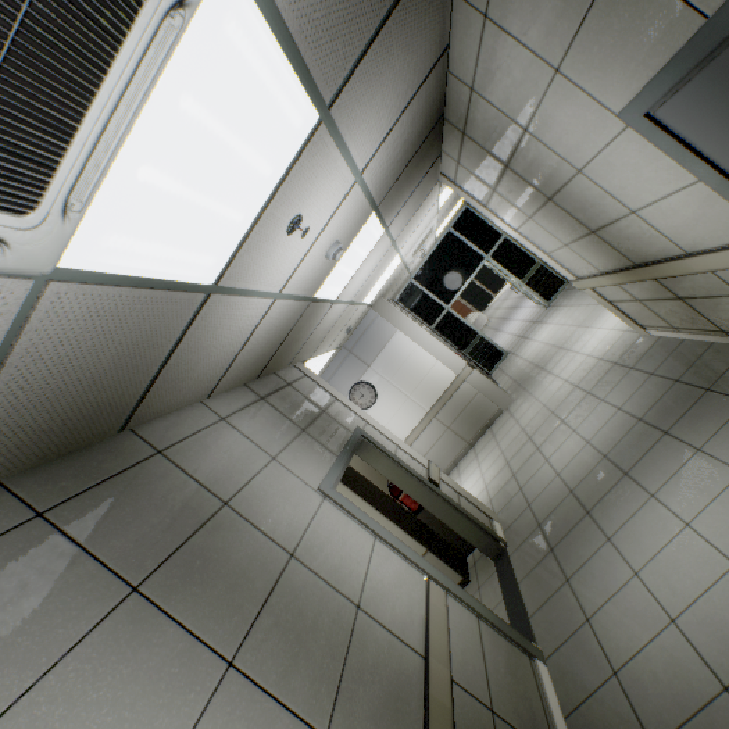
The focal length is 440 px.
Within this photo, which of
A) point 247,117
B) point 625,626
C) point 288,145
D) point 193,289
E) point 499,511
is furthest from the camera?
point 499,511

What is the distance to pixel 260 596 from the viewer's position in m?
2.13

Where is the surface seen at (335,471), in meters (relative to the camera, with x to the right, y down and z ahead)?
(-0.25, 0.92, 3.78)

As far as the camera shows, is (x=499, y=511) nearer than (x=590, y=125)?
No

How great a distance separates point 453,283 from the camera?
1173 centimetres

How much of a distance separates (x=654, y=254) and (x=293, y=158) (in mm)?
3006

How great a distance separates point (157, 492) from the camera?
2.30 metres

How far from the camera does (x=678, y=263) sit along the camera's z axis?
130 inches

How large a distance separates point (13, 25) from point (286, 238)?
75.0 inches

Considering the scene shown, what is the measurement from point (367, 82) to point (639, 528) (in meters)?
3.62

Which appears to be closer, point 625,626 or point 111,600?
point 111,600

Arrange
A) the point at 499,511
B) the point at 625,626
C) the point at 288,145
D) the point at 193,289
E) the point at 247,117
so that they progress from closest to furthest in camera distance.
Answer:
1. the point at 247,117
2. the point at 288,145
3. the point at 193,289
4. the point at 625,626
5. the point at 499,511

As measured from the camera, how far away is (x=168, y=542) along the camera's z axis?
2.07 m

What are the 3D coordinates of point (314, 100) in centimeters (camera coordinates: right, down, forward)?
(-22, -115, 199)

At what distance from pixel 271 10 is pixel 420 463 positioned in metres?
4.86

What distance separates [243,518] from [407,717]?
1.30 m

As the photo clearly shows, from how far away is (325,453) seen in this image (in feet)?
13.2

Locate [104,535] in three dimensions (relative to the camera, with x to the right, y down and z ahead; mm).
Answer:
(-1112, 736, 1890)

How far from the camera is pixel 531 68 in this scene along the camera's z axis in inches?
103

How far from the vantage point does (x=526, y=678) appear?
9.81 ft

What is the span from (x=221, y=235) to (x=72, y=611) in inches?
62.2

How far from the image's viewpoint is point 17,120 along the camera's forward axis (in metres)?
0.92

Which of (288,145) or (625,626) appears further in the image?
(625,626)
